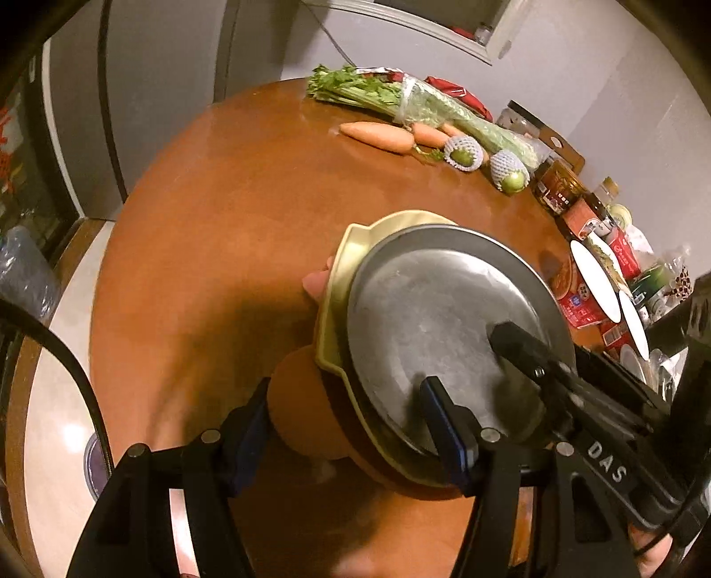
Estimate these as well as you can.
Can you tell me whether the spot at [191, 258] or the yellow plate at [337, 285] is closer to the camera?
The yellow plate at [337, 285] is closer to the camera.

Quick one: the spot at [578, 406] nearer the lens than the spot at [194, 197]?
Yes

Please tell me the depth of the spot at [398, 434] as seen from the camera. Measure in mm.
Estimated at 96 mm.

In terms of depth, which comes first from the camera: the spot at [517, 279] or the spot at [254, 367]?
The spot at [254, 367] is the nearer one.

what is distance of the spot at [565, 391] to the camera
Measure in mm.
Roughly 84 mm.

